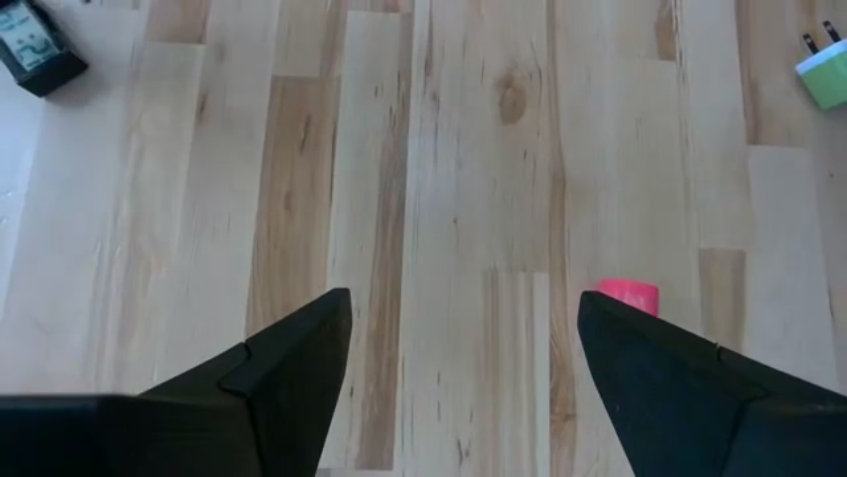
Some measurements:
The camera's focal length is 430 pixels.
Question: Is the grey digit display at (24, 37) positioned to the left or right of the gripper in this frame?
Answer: Left

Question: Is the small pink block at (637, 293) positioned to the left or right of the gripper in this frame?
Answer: Right

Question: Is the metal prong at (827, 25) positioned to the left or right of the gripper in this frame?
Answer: Right

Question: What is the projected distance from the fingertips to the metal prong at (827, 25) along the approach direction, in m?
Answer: About 0.218 m

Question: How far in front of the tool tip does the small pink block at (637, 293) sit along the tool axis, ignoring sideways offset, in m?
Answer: About 0.109 m

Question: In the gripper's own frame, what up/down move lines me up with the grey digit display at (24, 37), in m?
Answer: Up 0.083 m

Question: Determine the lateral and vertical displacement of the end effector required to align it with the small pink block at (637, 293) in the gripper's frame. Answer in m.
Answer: Right 0.102 m / down 0.048 m

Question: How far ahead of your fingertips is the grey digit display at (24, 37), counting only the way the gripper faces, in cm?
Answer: About 18.1 cm

